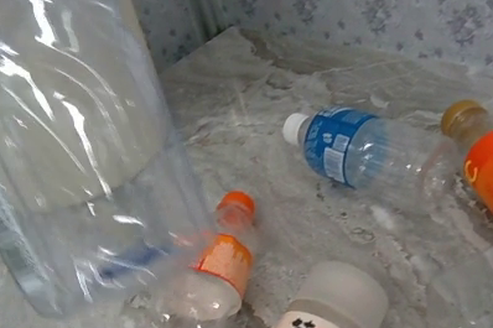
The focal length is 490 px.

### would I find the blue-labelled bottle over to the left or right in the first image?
Right

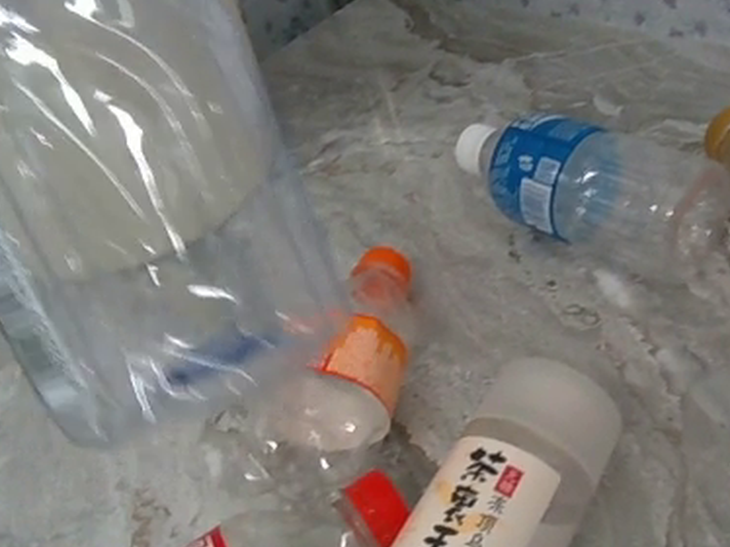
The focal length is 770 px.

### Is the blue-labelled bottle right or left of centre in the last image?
Right

